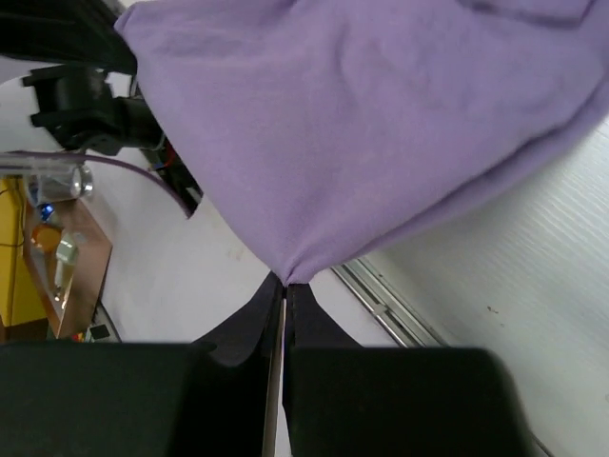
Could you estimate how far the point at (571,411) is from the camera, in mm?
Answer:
226 mm.
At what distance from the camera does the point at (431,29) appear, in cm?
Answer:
25 cm.
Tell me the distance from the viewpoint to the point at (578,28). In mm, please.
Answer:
205 mm.
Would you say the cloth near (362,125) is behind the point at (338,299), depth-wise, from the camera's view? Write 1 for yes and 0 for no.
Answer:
0
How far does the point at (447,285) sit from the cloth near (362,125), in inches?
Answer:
5 in.
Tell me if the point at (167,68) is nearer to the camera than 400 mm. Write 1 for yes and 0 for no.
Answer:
1
